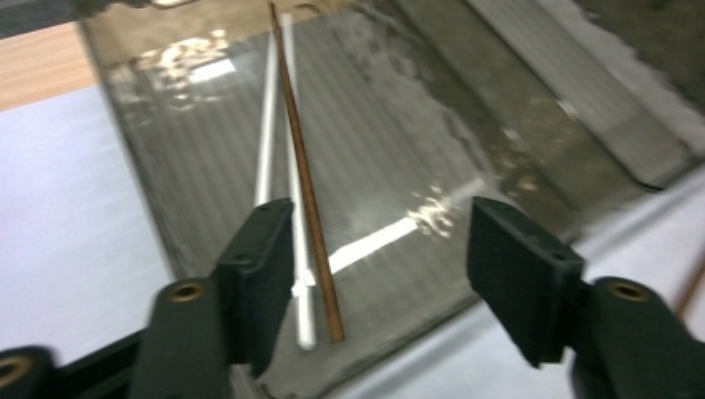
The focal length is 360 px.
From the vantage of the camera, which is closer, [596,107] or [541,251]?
[541,251]

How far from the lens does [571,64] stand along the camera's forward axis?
0.959 ft

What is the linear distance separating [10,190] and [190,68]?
133 mm

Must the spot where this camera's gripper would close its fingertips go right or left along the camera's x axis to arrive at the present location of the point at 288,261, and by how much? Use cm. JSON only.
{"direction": "left", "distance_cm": 2.6}

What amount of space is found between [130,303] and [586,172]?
245mm

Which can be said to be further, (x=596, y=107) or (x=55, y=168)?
(x=596, y=107)

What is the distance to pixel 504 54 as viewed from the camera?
193mm

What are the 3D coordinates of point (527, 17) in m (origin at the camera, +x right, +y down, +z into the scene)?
(0.153, -0.159, 0.312)

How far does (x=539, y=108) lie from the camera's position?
18.8cm

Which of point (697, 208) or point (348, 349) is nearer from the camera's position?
point (348, 349)

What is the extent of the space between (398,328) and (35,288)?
196 mm

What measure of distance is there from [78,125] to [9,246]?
8.5cm

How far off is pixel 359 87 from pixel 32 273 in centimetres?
22.8

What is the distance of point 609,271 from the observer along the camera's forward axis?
0.222 meters

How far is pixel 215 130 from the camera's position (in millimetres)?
240

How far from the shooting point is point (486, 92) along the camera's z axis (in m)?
0.217

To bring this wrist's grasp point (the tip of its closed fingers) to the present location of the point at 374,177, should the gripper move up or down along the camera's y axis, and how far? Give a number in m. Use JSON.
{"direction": "up", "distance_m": 0.022}

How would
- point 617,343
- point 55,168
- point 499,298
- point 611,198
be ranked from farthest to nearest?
point 55,168, point 611,198, point 499,298, point 617,343

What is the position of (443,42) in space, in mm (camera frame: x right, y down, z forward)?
(59, -102, 234)

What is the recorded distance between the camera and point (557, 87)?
28.0cm

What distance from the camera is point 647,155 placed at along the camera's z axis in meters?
0.260

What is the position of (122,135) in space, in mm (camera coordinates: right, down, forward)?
(-94, -26, 146)

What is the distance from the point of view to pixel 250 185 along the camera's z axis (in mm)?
225

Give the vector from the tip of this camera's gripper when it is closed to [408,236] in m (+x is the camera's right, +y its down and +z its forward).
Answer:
(0.024, 0.015, 0.105)

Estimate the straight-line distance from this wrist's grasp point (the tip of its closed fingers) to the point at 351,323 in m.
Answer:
0.102

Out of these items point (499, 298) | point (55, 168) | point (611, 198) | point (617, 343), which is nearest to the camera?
point (617, 343)

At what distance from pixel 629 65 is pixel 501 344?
0.256 metres
